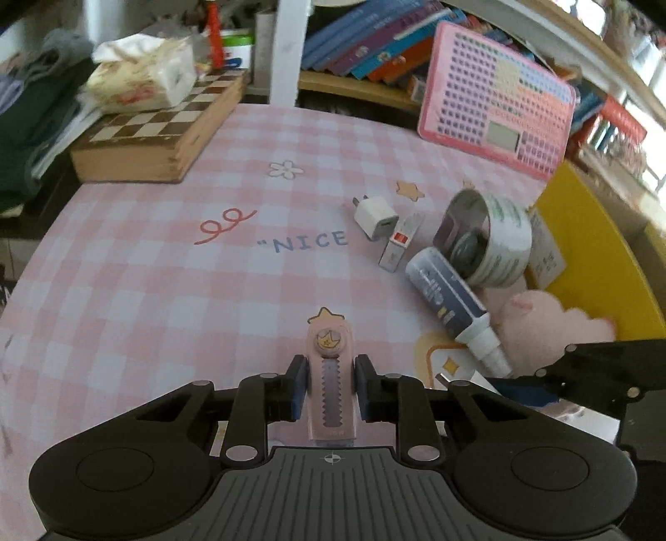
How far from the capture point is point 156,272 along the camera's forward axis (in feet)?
0.723

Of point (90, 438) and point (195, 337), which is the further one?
point (195, 337)

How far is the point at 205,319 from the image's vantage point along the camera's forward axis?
0.677ft

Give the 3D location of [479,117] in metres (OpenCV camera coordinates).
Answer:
(0.242, -0.285, 0.423)

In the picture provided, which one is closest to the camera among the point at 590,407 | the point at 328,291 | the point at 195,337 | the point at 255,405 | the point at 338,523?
the point at 338,523

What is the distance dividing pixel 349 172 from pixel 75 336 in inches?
12.57

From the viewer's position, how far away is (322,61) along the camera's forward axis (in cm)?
43.9

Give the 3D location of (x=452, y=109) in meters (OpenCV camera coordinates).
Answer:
(0.191, -0.287, 0.417)

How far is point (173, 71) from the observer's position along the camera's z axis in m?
0.258

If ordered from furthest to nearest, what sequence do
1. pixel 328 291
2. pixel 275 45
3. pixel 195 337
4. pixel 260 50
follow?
pixel 260 50
pixel 275 45
pixel 328 291
pixel 195 337

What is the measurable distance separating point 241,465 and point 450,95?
0.530 metres

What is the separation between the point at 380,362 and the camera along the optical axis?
0.212 metres

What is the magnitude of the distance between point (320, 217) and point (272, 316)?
0.380ft

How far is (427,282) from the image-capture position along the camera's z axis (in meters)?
0.235

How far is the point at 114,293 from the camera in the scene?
201 millimetres

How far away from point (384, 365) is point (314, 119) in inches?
14.67

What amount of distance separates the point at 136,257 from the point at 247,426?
21.9cm

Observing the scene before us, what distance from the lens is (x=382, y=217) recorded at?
0.264 m

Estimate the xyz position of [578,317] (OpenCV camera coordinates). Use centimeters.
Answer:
(18.2, 2.2, 17.9)

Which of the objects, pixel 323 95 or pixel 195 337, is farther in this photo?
pixel 323 95

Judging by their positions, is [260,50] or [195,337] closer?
[195,337]

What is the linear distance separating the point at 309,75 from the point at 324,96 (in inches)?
1.98

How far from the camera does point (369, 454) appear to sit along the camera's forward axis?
0.061 meters
